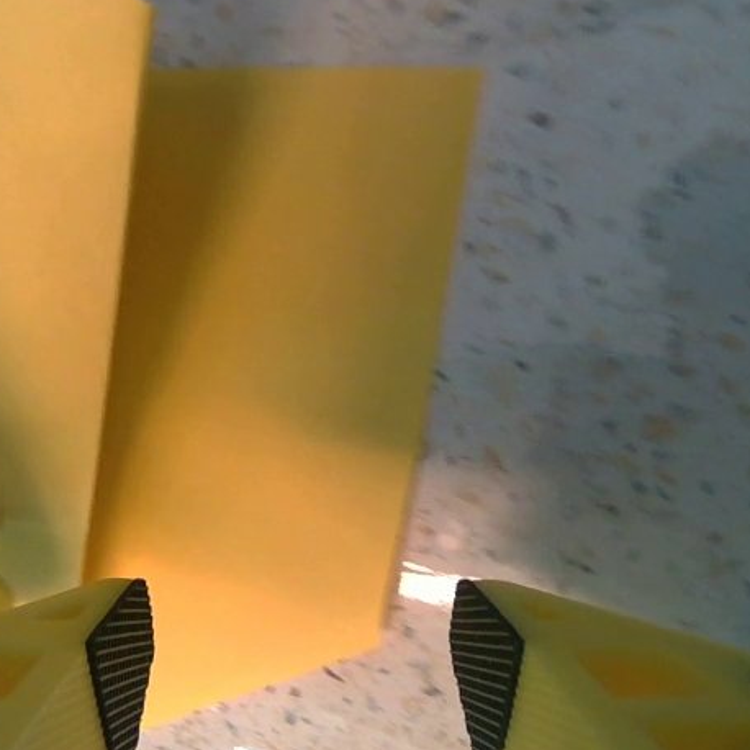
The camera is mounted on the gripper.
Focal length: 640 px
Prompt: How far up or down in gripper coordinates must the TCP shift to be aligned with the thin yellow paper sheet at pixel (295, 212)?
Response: Up by 4.8 centimeters

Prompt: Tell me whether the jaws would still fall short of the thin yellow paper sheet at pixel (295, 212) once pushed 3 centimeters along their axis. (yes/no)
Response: Yes

